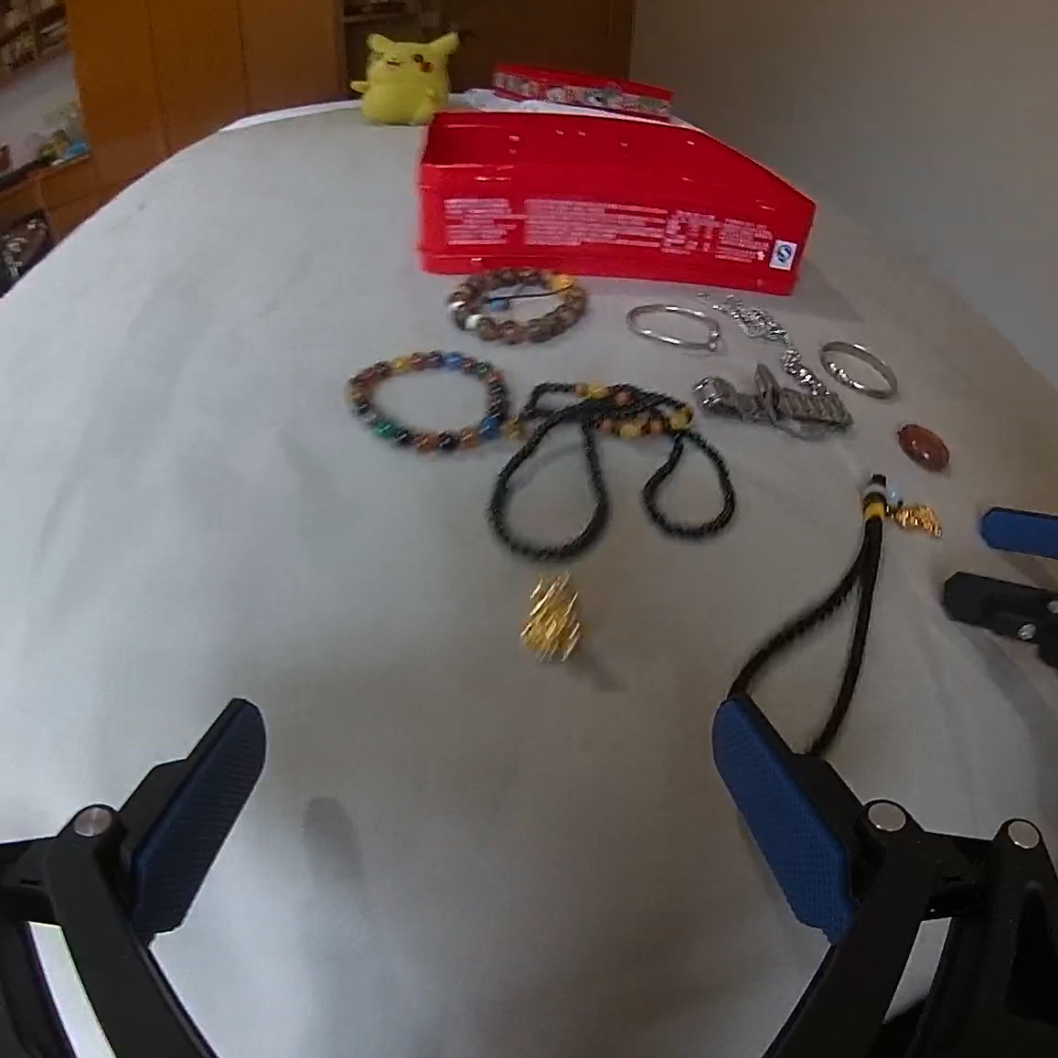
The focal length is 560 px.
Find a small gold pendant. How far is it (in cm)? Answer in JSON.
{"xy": [552, 623], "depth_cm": 14.8}
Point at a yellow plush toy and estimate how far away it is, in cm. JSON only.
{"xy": [406, 79], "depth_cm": 58.2}
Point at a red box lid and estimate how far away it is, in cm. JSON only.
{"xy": [582, 90], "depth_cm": 65.1}
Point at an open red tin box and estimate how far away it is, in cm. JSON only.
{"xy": [610, 202], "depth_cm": 26.7}
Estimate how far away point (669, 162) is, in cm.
42.3
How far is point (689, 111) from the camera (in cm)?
163.5
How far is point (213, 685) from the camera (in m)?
0.140
